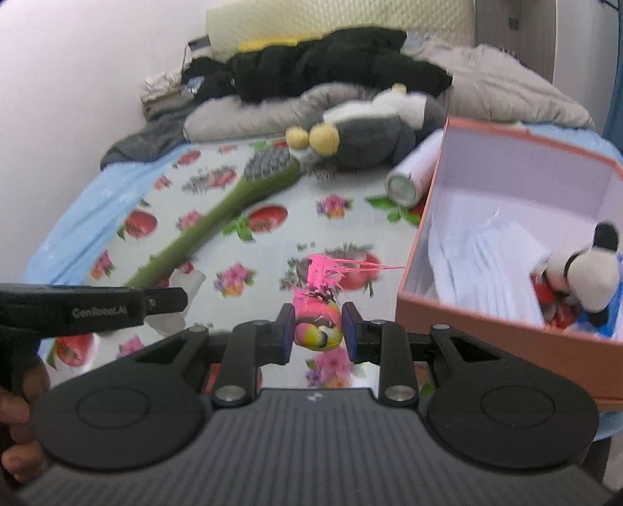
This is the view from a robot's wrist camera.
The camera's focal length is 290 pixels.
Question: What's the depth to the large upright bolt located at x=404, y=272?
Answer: not in this picture

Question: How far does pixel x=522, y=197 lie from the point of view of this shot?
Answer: 385 mm

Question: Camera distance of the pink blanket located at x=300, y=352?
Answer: not in this picture

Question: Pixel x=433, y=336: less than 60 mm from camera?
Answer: no

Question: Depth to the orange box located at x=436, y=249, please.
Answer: 326 mm

